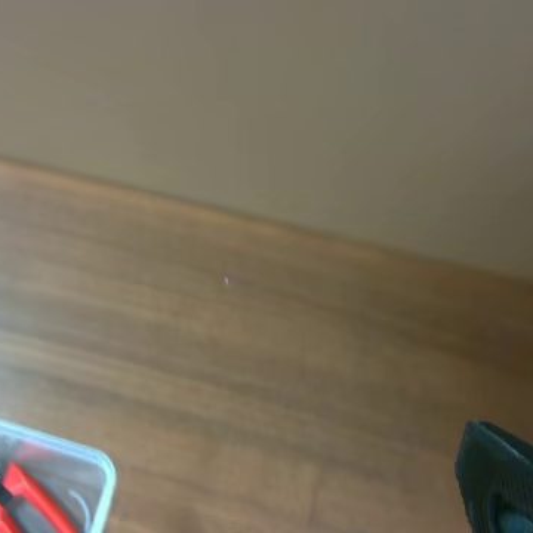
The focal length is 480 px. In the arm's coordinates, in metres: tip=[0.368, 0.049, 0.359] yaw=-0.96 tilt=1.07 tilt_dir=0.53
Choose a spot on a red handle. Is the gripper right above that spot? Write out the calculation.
Red handle: at (31, 498)
Spot straight below the gripper: below the image
Error right in the image ≈ -0.117 m
Error up in the image ≈ 0.054 m
Image right, in the arm's axes = (cos(yaw), sin(yaw)) = (cos(-0.96), sin(-0.96)) = (0.574, -0.819)
Image up, in the arm's axes = (-sin(yaw), cos(yaw)) = (0.819, 0.574)
Move = error right × image right + error up × image up = -0.117 × (0.574, -0.819) + 0.054 × (0.819, 0.574) = (-0.023, 0.127) m
Target = tip + move = (0.368, 0.049) + (-0.023, 0.127) = (0.345, 0.176) m
Length of the move = √((-0.023)² + 0.127²) = 0.129 m
Lined up (within 0.02 m)? 0.129 ≥ 0.02, so no
